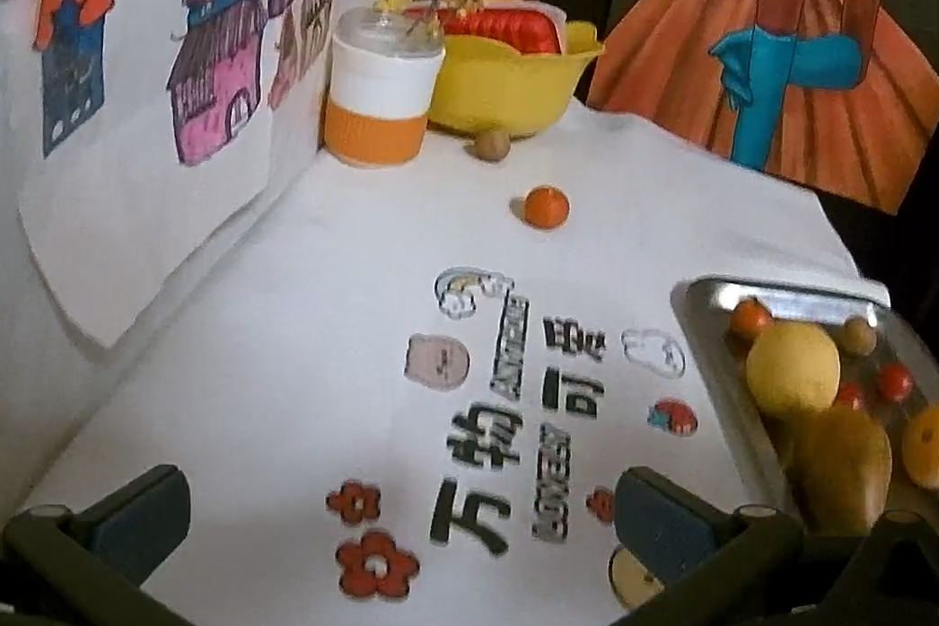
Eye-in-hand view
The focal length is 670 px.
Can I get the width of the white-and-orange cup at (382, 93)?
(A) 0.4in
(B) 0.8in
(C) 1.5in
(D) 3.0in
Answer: (D) 3.0in
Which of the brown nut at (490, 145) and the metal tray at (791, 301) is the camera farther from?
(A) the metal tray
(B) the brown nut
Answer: (B) the brown nut
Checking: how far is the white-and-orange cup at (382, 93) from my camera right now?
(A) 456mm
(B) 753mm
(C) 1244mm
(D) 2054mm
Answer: (A) 456mm
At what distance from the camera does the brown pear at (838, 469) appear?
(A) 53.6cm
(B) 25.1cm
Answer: (B) 25.1cm
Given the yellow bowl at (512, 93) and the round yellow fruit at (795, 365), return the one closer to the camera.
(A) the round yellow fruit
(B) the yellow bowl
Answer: (A) the round yellow fruit
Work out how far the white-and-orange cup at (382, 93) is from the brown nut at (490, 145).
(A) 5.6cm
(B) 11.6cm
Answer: (B) 11.6cm
